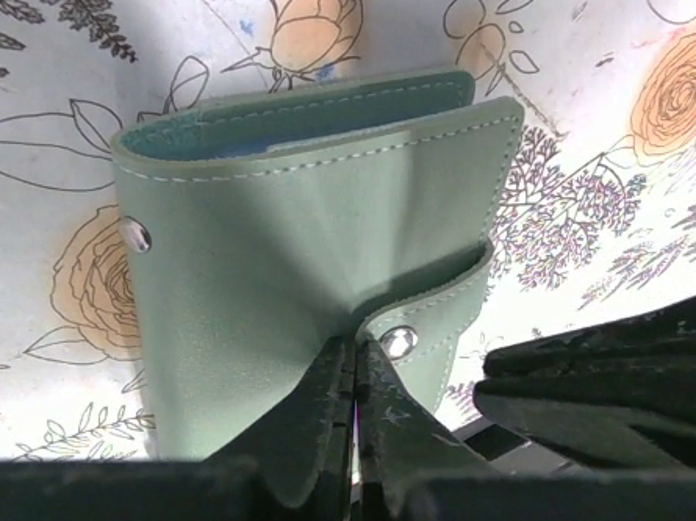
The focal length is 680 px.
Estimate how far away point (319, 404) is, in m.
0.101
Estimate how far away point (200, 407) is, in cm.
14.2
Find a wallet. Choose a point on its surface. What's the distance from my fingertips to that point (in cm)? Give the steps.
Where the fingertips would meet: pixel (353, 351), depth ~ 14.9 cm
Wallet: pixel (312, 193), depth ~ 11.6 cm
Forward = object depth - fingertip depth = 11.6 - 14.9 = -3.3 cm
Right of the fingertips ~ -0.7 cm
Down from the fingertips ~ -3.1 cm
Distance = sqrt(forward**2 + right**2 + down**2) = sqrt((-3.3)**2 + (-0.7)**2 + (-3.1)**2) = 4.6 cm
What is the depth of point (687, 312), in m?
0.104
